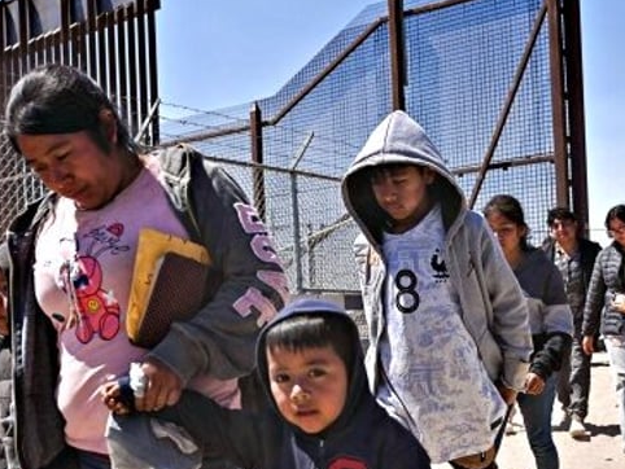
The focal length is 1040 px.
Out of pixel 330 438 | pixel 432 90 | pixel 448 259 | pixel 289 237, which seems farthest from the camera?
pixel 432 90

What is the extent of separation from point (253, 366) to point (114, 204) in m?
0.55

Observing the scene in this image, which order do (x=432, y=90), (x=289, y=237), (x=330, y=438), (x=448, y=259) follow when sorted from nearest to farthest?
(x=330, y=438)
(x=448, y=259)
(x=289, y=237)
(x=432, y=90)

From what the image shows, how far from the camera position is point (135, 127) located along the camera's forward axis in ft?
47.2

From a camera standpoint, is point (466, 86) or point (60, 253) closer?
point (60, 253)

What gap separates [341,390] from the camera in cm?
238

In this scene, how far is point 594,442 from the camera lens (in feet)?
27.0

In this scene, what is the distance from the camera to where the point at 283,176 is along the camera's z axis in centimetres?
1077

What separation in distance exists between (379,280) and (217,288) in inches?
44.9

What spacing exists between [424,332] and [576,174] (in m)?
8.79

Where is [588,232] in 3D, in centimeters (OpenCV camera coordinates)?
(310, -3, 1154)

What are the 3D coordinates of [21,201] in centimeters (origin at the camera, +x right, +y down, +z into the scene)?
(-285, -32, 1054)

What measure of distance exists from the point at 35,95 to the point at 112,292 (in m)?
0.51

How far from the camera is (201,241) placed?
8.61 ft

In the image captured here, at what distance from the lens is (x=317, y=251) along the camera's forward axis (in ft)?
36.8

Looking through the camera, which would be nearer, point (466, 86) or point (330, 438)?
point (330, 438)

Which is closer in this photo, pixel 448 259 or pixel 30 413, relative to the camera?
pixel 30 413

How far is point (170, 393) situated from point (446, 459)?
4.66 ft

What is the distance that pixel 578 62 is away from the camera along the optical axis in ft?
39.4

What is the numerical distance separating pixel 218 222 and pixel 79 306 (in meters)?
0.40

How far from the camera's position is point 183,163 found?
8.83ft

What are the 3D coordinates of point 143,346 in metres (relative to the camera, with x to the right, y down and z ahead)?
(-0.41, 0.27, 2.55)

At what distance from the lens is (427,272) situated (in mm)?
3556
